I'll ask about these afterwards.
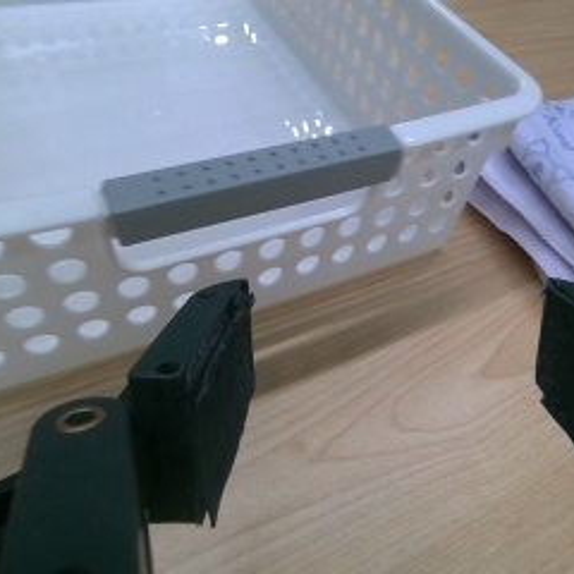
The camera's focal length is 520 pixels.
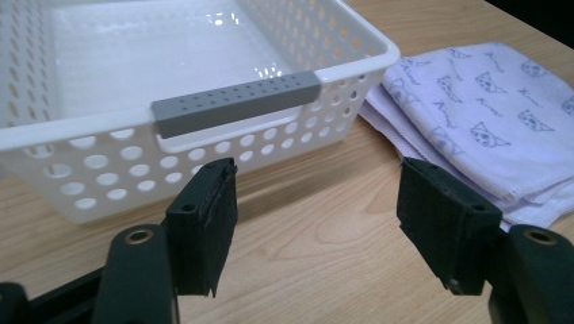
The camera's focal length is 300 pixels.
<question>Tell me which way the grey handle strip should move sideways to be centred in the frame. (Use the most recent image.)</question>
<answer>Right.</answer>
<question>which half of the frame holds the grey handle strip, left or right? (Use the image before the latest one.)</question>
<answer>Left.</answer>
